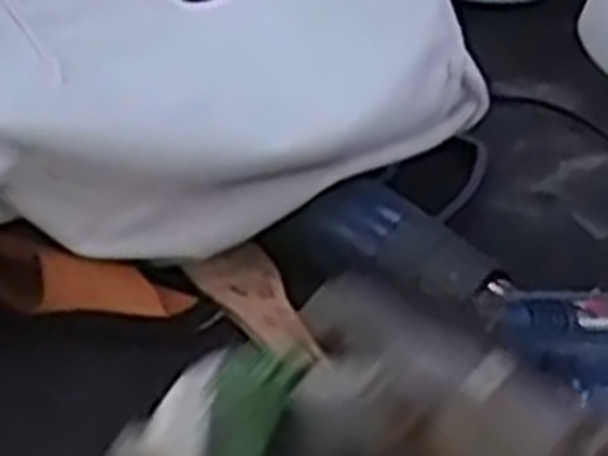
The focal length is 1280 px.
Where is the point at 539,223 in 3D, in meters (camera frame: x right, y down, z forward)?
(0.180, -0.003, 0.981)

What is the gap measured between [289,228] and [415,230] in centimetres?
8.9

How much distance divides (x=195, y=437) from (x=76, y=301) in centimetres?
56.3

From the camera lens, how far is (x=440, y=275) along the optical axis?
841 mm

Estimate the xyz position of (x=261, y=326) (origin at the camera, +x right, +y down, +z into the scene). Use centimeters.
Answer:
(-2.8, 6.6, 86.2)

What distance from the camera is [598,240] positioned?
956 millimetres

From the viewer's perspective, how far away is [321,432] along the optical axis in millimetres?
284

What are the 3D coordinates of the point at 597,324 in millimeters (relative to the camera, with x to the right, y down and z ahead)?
(176, 58, 765)

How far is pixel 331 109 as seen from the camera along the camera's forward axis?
926 mm

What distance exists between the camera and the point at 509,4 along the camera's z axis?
1372 millimetres

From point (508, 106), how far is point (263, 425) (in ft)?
2.719

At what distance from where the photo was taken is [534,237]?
97.6 cm

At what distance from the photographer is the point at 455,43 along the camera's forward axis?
0.916 metres

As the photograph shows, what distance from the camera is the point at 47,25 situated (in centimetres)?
105.2

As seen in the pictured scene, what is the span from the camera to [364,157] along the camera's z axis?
93.1 cm

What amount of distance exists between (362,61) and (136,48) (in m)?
0.229

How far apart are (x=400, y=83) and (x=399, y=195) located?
0.259ft
